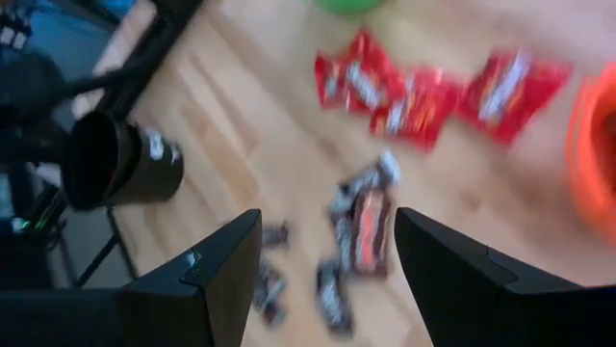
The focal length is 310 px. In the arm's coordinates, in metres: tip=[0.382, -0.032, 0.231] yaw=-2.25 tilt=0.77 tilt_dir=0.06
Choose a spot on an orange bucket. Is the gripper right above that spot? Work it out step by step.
Orange bucket: pixel (591, 139)
Where the gripper would land: (448, 227)
Gap right in the image ≈ 0.093 m
Gap up in the image ≈ 0.046 m
Image right, in the arm's axes = (cos(yaw), sin(yaw)) = (cos(-2.25), sin(-2.25)) = (-0.628, -0.778)
Image up, in the arm's axes = (-sin(yaw), cos(yaw)) = (0.778, -0.628)
Move = gap right × image right + gap up × image up = 0.093 × (-0.628, -0.778) + 0.046 × (0.778, -0.628) = (-0.023, -0.101) m
Goal = tip + move = (0.382, -0.032) + (-0.023, -0.101) = (0.359, -0.133) m
Distance to move = √((-0.023)² + (-0.101)²) = 0.104 m
Lined up (within 0.02 m)? 0.104 ≥ 0.02, so no
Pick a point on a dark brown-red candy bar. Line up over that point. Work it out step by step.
Dark brown-red candy bar: pixel (372, 206)
Where the gripper would land: (448, 227)
Gap right in the image ≈ -0.065 m
Gap up in the image ≈ 0.020 m
Image right, in the arm's axes = (cos(yaw), sin(yaw)) = (cos(-2.25), sin(-2.25)) = (-0.628, -0.778)
Image up, in the arm's axes = (-sin(yaw), cos(yaw)) = (0.778, -0.628)
Move = gap right × image right + gap up × image up = -0.065 × (-0.628, -0.778) + 0.020 × (0.778, -0.628) = (0.056, 0.038) m
Goal = tip + move = (0.382, -0.032) + (0.056, 0.038) = (0.438, 0.006) m
Distance to move = √(0.056² + 0.038²) = 0.068 m
Lined up before moving (within 0.02 m)? 0.068 ≥ 0.02, so no
